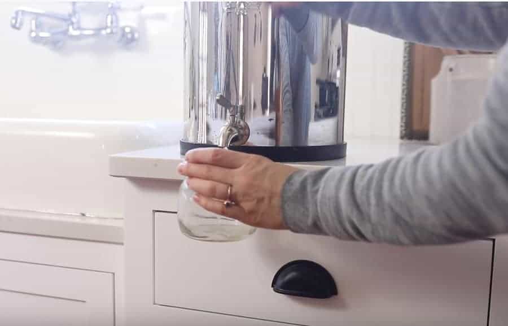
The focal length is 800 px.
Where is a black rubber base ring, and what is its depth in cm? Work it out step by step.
Location: (281, 151)
Endpoints: (180, 147), (345, 153)
Span in pixels = sqrt((345 - 180)**2 + (153 - 147)**2) = 165 px
Real span ~ 23.1 cm
Depth = focal length * real span / span in pixels = 800 * 23.1 / 165 = 112.0 cm
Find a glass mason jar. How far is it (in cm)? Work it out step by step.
Location: (207, 221)
Endpoints: (178, 206), (242, 239)
Span in pixels = sqrt((242 - 178)**2 + (239 - 206)**2) = 72 px
Real span ~ 9.1 cm
Depth = focal length * real span / span in pixels = 800 * 9.1 / 72 = 101.1 cm
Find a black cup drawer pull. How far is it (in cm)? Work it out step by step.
Location: (304, 280)
Endpoints: (274, 276), (336, 286)
Span in pixels = sqrt((336 - 274)**2 + (286 - 276)**2) = 63 px
Real span ~ 8.4 cm
Depth = focal length * real span / span in pixels = 800 * 8.4 / 63 = 106.7 cm
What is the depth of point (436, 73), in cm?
161.2
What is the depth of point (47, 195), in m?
1.34
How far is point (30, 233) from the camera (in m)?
1.27
